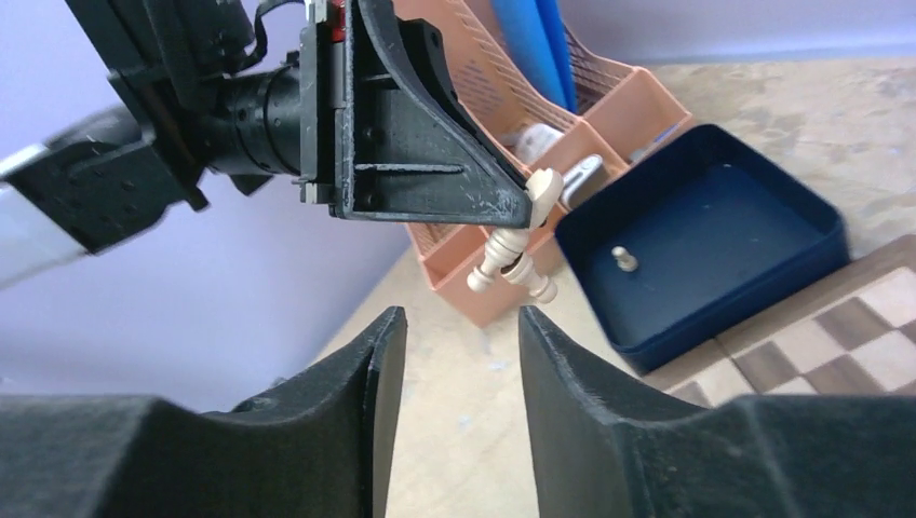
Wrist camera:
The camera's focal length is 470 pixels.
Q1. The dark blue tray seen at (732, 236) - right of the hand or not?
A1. yes

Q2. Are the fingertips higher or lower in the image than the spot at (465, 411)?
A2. higher

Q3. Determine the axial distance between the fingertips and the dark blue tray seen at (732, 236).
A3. 8 inches

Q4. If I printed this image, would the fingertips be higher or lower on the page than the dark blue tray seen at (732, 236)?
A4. lower

